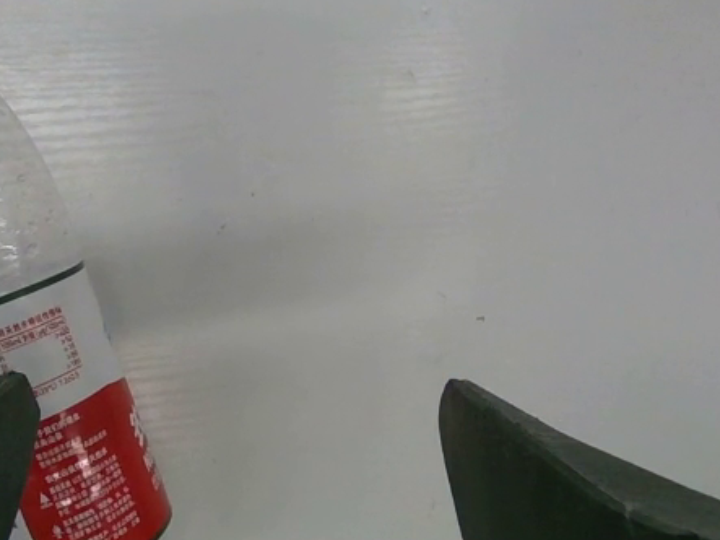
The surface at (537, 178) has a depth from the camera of 33.1 cm.
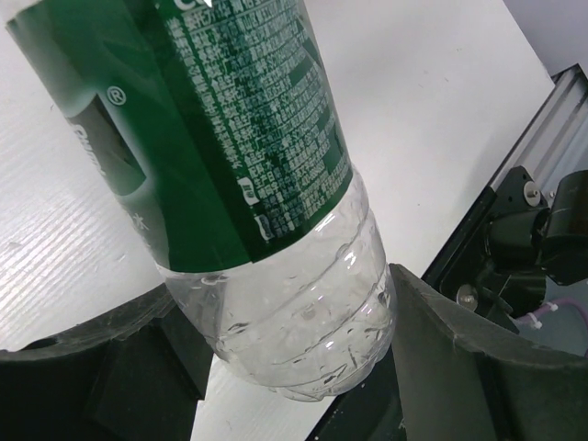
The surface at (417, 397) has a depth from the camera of 9.7 cm.
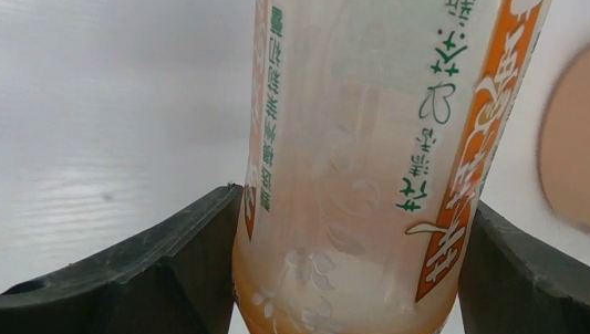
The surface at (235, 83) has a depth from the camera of 29.5 cm.
